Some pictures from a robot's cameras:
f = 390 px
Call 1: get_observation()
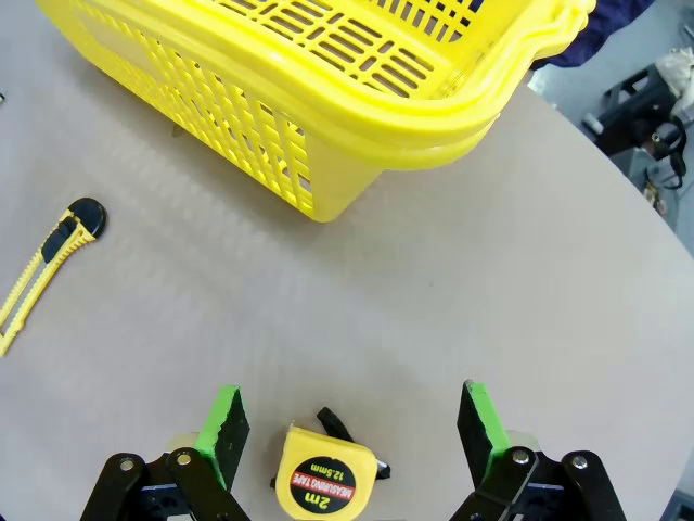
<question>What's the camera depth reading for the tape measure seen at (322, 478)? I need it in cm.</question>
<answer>21.2</answer>
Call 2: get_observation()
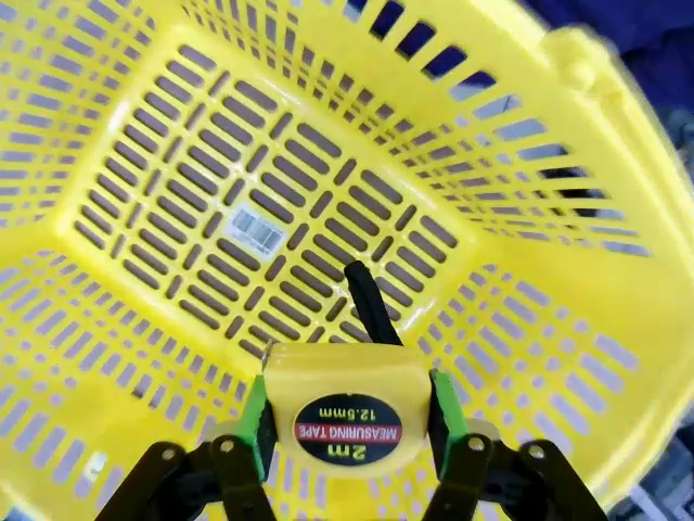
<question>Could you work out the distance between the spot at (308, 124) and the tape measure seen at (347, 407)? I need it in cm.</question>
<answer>19.5</answer>
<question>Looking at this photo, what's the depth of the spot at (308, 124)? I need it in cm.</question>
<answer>25.2</answer>
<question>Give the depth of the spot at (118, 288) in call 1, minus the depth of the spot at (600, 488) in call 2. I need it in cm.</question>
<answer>11.5</answer>
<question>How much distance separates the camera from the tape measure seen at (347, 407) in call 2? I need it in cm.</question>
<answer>12.1</answer>
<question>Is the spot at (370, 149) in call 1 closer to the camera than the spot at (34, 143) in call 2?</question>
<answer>Yes.</answer>
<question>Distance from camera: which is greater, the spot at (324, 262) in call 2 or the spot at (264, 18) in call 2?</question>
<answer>spot at (324, 262) in call 2</answer>
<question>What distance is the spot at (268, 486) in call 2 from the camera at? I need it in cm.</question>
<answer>20.9</answer>
